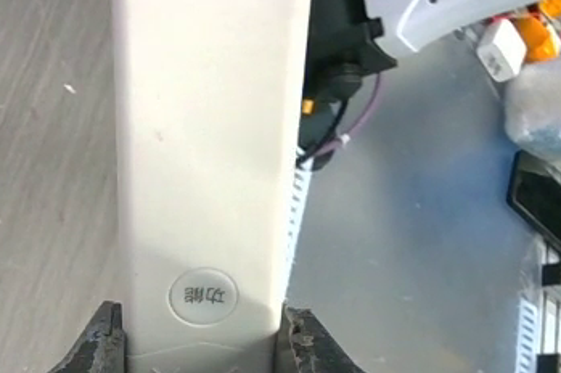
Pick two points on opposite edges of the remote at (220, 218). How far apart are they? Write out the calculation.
Actual size ≈ 2.8 cm
Endpoints: (119, 218), (286, 218)
Size in the image = 286 - 119 = 167 px
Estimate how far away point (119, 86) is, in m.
0.105
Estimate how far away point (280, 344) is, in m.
0.118
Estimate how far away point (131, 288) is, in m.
0.121
